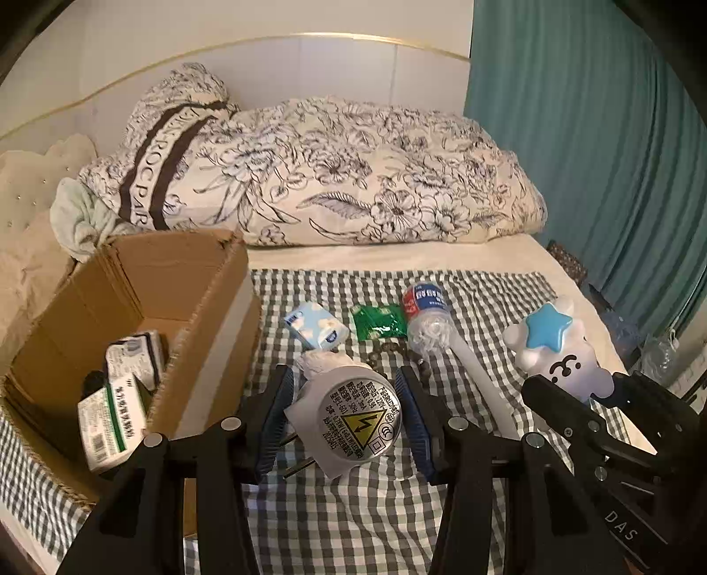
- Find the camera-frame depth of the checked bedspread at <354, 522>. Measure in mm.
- Approx. 193 mm
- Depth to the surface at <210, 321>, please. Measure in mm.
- Approx. 190 mm
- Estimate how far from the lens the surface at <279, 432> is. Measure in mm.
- Approx. 90 mm
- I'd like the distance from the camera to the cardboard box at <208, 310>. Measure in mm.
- Approx. 187 mm
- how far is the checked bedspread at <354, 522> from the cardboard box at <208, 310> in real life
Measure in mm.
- Approx. 227 mm
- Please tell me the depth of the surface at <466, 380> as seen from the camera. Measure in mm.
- Approx. 317 mm
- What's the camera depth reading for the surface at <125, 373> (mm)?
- Approx. 240 mm
